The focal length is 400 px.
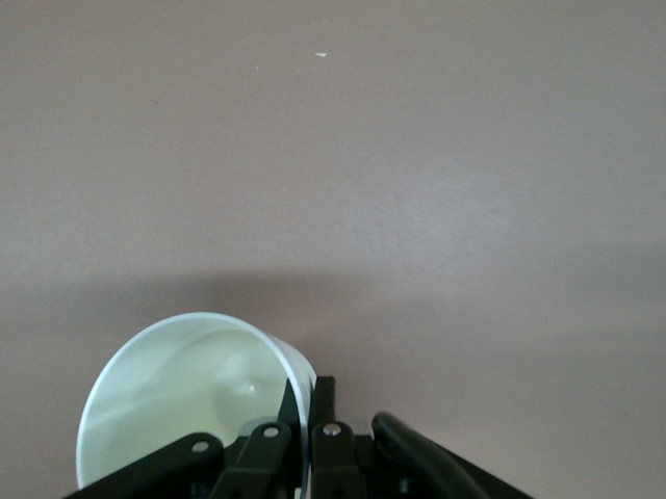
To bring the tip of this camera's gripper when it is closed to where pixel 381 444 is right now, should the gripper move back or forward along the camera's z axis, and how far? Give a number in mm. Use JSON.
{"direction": "back", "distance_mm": 53}

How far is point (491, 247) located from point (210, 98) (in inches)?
7.49

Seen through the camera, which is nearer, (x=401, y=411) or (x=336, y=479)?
(x=336, y=479)

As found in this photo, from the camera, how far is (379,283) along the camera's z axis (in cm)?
23.9

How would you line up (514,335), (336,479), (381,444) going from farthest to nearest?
(514,335)
(381,444)
(336,479)

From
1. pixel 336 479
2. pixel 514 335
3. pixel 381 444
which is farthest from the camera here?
pixel 514 335

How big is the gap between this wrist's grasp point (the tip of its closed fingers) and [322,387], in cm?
1.8

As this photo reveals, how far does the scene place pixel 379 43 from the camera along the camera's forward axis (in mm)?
240

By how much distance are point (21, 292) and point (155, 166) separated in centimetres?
11.1

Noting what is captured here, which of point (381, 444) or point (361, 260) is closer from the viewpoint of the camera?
point (381, 444)

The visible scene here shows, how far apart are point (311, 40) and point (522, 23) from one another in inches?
5.00

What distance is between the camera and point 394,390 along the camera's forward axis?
23.8 cm

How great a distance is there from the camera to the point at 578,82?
23.8 centimetres

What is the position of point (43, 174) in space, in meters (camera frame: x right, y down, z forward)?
(-0.177, -0.047, 0.242)

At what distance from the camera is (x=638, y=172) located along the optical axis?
23.7cm

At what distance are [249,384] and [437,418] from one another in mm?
112

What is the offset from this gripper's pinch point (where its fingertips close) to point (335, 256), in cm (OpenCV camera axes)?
(1.1, -5.7, 7.5)

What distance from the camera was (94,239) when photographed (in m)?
0.241

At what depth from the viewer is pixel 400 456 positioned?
104mm

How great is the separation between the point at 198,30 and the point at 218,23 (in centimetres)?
1.3

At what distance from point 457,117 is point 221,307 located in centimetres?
18.0

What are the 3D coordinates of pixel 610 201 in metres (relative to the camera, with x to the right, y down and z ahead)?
(0.164, -0.030, 0.238)

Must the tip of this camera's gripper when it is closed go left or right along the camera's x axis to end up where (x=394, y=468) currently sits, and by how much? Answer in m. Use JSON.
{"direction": "right", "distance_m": 0.026}

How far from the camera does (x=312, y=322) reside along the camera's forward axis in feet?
0.783

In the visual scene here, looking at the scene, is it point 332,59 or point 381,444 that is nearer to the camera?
point 381,444

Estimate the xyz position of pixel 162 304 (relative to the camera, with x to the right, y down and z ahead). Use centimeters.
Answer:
(-10.3, 3.2, 24.0)

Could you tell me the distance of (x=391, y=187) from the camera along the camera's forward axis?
239mm
